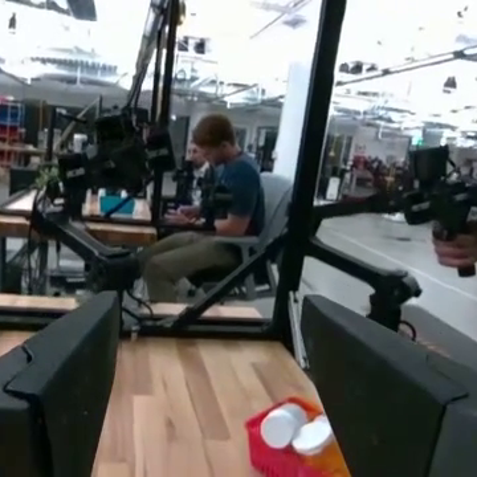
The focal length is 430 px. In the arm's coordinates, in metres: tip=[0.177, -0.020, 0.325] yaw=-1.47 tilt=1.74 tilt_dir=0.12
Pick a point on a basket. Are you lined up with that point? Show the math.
Basket: pixel (272, 444)
Spot straight below the gripper: below the image
Gap right in the image ≈ 0.120 m
Gap up in the image ≈ 0.331 m
Image right, in the arm's axes = (cos(yaw), sin(yaw)) = (cos(-1.47), sin(-1.47)) = (0.101, -0.995)
Image up, in the arm's axes = (-sin(yaw), cos(yaw)) = (0.995, 0.101)
Move = gap right · image right + gap up · image up = 0.120 · (0.101, -0.995) + 0.331 · (0.995, 0.101) = (0.341, -0.086) m
Goal = tip + move = (0.177, -0.020) + (0.341, -0.086) = (0.518, -0.106) m
Distance to move = √(0.341² + (-0.086)²) = 0.352 m
Lined up (within 0.02 m)? 0.352 ≥ 0.02, so no
